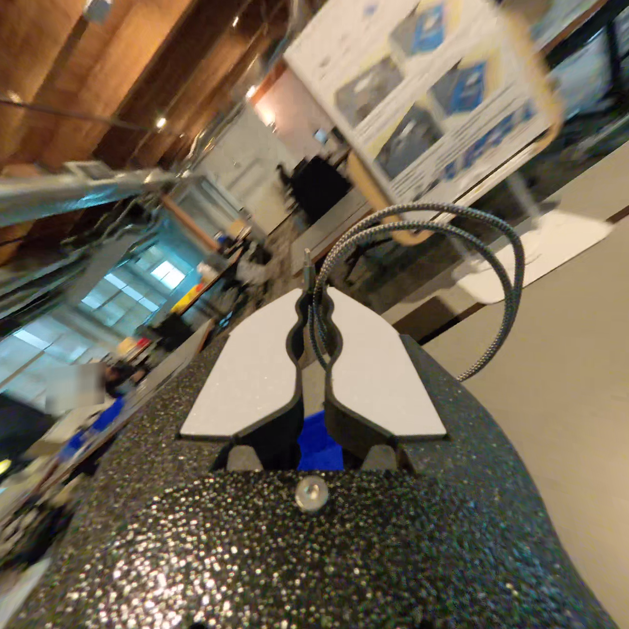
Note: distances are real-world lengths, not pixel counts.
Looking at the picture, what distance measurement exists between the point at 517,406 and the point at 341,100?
0.600m

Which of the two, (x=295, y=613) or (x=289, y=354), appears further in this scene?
(x=289, y=354)

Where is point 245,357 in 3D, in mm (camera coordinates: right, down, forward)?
(-23, 14, 86)

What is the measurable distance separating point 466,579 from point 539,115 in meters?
0.690

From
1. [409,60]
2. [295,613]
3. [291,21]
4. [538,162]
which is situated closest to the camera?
[295,613]

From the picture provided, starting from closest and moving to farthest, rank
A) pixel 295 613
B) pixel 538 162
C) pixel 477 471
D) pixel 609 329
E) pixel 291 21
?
pixel 295 613 → pixel 477 471 → pixel 609 329 → pixel 538 162 → pixel 291 21

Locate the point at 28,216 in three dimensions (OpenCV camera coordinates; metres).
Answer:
(-3.022, -1.037, 2.790)

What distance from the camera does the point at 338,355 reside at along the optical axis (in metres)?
0.088

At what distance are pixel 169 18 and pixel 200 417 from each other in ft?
15.909

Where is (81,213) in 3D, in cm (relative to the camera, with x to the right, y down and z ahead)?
(-438.7, -189.9, 497.3)

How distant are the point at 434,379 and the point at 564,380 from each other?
16.72 inches

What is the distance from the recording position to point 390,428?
66mm

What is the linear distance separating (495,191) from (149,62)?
13.880 ft

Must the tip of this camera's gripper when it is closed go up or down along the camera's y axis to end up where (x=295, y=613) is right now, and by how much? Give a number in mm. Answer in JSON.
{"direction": "down", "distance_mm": 52}

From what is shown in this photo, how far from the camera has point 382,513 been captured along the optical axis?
4.7 centimetres

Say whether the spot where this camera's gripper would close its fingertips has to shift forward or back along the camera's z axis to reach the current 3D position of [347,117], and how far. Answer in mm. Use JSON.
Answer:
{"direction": "forward", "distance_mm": 356}

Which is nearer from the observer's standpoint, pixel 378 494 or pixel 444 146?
pixel 378 494

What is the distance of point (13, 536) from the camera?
271.3cm

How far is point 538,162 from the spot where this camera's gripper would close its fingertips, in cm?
262.9

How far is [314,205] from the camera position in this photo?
10.196ft

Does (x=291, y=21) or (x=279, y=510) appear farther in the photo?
(x=291, y=21)

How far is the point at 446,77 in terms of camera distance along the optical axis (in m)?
0.460

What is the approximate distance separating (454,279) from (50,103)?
4.897 m

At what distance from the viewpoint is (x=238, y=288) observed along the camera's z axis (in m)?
4.827

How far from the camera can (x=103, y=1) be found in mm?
2172

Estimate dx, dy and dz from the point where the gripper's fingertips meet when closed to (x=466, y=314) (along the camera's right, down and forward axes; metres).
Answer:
(0.315, 0.009, 0.405)

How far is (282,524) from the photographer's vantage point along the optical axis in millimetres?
46
